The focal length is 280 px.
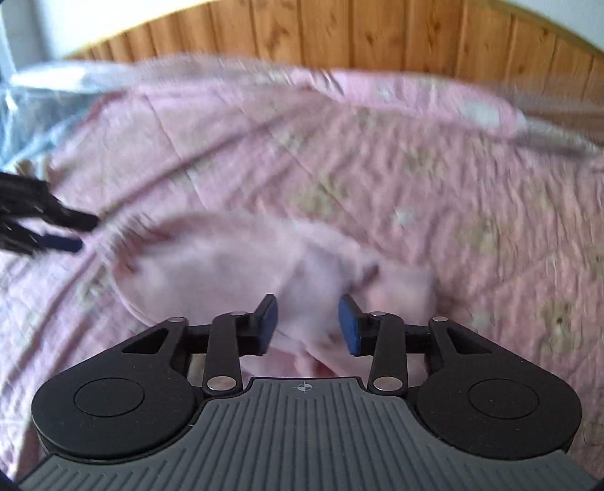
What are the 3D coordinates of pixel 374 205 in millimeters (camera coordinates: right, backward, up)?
(61, -257, 32)

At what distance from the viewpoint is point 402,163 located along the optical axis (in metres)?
0.294

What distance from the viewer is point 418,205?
25.4cm

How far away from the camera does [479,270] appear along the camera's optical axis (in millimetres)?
205

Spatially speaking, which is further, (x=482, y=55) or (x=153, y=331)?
(x=482, y=55)

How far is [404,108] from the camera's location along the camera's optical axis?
0.376 m

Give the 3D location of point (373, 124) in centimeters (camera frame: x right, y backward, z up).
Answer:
(8.7, -34.8, 15.4)

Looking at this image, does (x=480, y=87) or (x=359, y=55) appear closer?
(x=480, y=87)

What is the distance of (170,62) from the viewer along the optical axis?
453mm

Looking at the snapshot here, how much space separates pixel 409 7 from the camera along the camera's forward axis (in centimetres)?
31.0

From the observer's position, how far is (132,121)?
1.511 feet

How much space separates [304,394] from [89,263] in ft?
1.004

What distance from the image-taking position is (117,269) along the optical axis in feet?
0.615

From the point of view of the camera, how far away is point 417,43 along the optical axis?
356 millimetres

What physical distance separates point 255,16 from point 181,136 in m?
0.272

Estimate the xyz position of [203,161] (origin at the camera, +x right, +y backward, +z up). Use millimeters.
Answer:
(-133, -329, 98)

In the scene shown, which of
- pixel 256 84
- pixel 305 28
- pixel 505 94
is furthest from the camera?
pixel 256 84

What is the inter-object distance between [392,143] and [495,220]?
154 millimetres

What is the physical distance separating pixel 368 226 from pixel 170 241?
16.9cm

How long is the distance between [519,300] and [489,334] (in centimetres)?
4.7

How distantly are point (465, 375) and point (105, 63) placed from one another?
87.4 centimetres

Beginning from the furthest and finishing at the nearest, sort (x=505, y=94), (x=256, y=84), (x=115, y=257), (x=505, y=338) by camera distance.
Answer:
(x=256, y=84) > (x=505, y=94) > (x=115, y=257) > (x=505, y=338)

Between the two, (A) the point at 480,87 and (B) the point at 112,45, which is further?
(B) the point at 112,45
